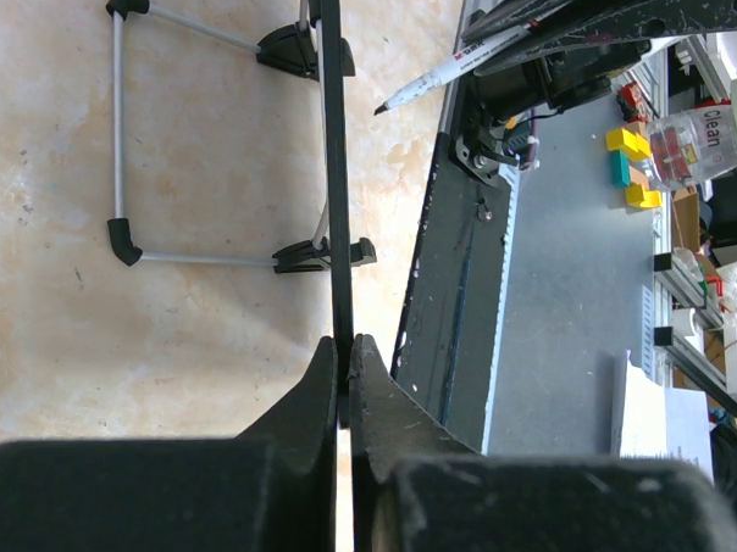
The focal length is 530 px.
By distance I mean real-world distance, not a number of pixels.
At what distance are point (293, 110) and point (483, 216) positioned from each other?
0.760 feet

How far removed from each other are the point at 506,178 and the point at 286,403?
51.7 centimetres

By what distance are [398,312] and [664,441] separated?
524mm

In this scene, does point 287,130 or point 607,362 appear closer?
point 287,130

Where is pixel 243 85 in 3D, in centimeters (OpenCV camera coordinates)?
(-8.4, -12.7, 34.9)

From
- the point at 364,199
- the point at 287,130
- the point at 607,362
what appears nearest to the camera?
the point at 287,130

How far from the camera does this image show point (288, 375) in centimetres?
34.0

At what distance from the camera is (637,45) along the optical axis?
0.432 m

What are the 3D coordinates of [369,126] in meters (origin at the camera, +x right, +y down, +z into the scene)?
(0.000, -0.123, 0.435)

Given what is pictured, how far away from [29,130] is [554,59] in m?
0.406

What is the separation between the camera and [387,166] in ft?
1.452

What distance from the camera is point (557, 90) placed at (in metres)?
0.470

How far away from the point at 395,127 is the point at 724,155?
23.83 inches

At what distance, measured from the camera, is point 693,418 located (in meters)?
0.752

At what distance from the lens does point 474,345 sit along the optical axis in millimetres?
482

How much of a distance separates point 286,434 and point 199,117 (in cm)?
28.6

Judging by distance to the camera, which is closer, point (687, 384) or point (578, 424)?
point (578, 424)

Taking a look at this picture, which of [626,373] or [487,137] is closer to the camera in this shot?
[487,137]

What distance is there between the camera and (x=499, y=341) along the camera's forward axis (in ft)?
1.675

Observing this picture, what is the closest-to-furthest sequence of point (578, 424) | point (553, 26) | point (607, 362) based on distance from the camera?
point (553, 26) < point (578, 424) < point (607, 362)

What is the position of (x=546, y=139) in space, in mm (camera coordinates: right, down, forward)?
(216, -167, 653)

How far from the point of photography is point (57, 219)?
258 millimetres

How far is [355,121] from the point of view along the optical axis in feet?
1.395
